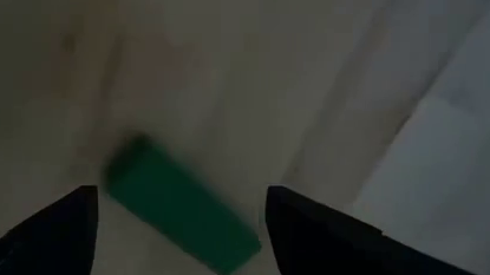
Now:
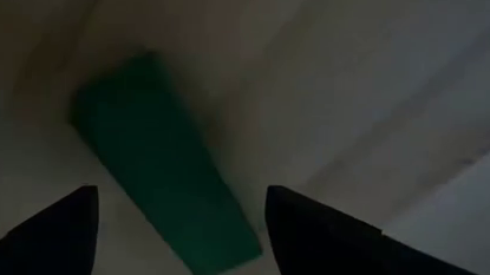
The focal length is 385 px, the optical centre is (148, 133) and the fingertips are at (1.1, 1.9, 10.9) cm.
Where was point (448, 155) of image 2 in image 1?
[373, 139]
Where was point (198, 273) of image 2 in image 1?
[223, 273]
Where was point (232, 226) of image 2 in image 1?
[236, 229]
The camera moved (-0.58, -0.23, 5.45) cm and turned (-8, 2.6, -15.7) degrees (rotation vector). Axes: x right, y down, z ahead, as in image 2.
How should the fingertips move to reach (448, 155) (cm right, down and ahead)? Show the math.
Match in image 1: (373, 139)
Lens distortion: small
Without the rotation = (373, 139) rotated by (8, -2.6, 15.7) degrees = (347, 143)
Disparity in x = 347 − 448 = -101 px
Pixels from centre = 347 − 148 = 199 px
Depth = (focal length × move right − pixels from centre × move ahead) ÷ disparity = (385 × (-0.58) − 199 × 5.45) ÷ (-101) = (-223.3 − 1084.55) ÷ (-101) = -1307.85 ÷ (-101) = 12.9 cm
Right of the camera ≈ 10.2 cm
Down from the camera ≈ 0.7 cm
Offset = (right, down, depth) − fingertips = (10.2, 0.7, 12.9) − (1.1, 1.9, 10.9) = (9.1, -1.2, 2.0) cm
Is that point where the fingertips would close? no
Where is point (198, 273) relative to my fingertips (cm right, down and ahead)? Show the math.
Match in image 1: (223, 273)
Lens distortion: small
Without the rotation = (223, 273) rotated by (8, -2.6, 15.7) degrees = (171, 227)
Disparity in y = 227 − 273 = -46 px
Pixels from centre = 227 − 133 = 94 px
Depth = (focal length × move down − pixels from centre × move ahead) ÷ disparity = (385 × (-0.23) − 94 × 5.45) ÷ (-46) = (-88.55 − 512.3) ÷ (-46) = -600.85 ÷ (-46) = 13.1 cm
Right of the camera = (x − centre x) × depth ÷ focal length = (198 − 148) × 13.1 ÷ 385 = 1.7 cm
Down from the camera = (y − centre y) × depth ÷ focal length = (273 − 133) × 13.1 ÷ 385 = 4.8 cm
Offset = (right, down, depth) − fingertips = (1.7, 4.8, 13.1) − (1.1, 1.9, 10.9) = (0.6, 2.9, 2.2) cm
Is that point where the fingertips would close? no
